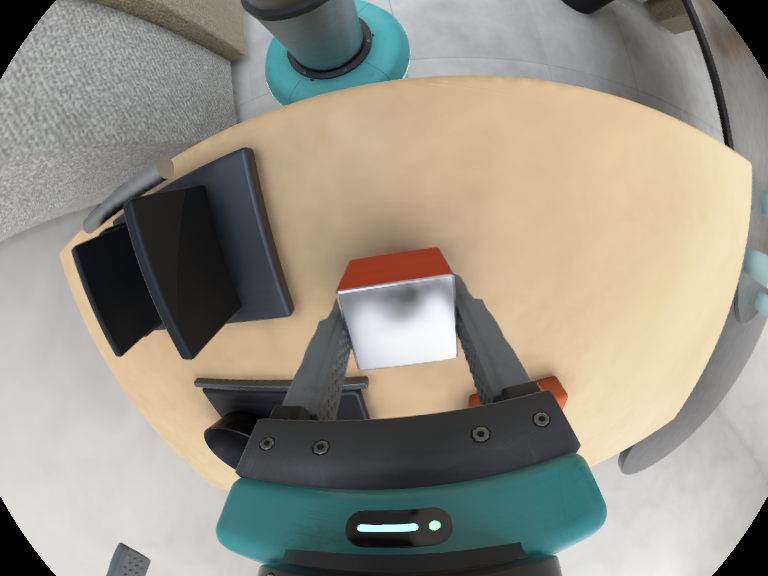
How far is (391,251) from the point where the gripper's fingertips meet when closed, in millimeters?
32

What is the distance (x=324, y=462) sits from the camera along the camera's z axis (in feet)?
0.161

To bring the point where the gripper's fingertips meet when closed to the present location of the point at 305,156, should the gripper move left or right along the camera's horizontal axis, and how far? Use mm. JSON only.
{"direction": "left", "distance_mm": 63}

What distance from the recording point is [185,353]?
0.399 ft

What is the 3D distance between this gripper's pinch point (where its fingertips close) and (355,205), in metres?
0.065

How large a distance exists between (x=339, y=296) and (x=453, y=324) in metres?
0.056

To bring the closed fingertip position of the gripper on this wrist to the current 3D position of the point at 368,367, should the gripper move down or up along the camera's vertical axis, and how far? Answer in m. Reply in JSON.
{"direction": "down", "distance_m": 0.039}

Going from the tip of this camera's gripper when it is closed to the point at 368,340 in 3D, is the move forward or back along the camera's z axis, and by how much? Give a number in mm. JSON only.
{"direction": "back", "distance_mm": 38}

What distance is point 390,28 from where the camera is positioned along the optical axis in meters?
0.379

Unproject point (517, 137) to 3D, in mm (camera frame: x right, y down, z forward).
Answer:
(91, -103, 143)

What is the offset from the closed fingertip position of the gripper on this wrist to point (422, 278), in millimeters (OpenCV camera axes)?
(7, -8, -53)

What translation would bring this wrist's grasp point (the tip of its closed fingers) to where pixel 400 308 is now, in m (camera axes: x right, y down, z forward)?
(-0.003, 0.006, -0.047)

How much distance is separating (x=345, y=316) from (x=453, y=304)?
5.1cm

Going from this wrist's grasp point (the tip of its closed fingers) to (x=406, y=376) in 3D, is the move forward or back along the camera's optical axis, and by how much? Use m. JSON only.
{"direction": "forward", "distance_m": 0.060}

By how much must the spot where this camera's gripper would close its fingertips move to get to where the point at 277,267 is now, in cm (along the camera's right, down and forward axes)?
(-8.7, -1.8, 1.0)

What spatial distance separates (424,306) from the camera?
120mm

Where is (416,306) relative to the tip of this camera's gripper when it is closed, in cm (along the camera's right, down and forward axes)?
(0.5, 0.5, -4.7)

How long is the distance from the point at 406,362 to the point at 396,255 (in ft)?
0.197

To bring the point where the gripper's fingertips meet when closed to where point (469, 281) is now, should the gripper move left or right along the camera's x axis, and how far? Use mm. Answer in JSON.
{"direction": "right", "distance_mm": 53}

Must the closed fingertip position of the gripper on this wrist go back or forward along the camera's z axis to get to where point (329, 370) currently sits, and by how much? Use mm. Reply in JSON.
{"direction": "back", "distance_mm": 71}
